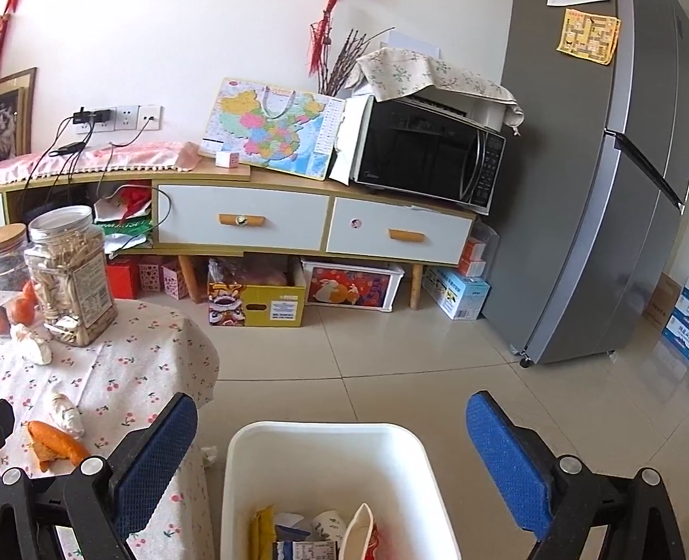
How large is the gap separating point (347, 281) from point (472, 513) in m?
0.779

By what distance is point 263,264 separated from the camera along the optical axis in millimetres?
1092

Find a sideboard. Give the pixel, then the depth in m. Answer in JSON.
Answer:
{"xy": [312, 222], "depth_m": 0.923}

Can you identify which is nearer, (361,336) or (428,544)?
(428,544)

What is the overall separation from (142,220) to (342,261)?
631 mm

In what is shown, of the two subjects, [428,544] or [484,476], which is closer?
[428,544]

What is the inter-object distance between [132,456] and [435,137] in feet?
3.114

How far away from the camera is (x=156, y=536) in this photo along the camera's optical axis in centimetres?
16.1

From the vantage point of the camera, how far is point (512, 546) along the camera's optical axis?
0.436 meters

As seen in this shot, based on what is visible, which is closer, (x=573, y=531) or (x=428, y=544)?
(x=573, y=531)

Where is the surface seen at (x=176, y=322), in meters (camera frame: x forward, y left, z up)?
(0.397, 0.222, -0.053)

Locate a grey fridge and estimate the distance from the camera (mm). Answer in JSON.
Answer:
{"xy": [604, 168], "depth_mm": 700}

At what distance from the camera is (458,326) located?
3.817ft

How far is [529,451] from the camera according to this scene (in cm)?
7.0

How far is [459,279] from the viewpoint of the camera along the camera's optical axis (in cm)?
118.1

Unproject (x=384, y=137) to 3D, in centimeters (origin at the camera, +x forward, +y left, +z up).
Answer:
(81.3, -10.7, 37.3)

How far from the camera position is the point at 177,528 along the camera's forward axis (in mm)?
175

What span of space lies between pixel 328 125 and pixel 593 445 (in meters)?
1.278

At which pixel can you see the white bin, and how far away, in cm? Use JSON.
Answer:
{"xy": [339, 513], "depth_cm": 43.6}

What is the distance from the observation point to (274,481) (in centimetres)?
37.5
